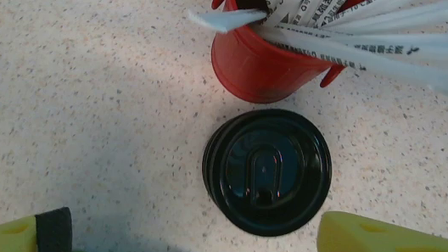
(1) Are the gripper fingertips closer than 0.3 metres to the dark round lid?
A. No B. Yes
Solution: B
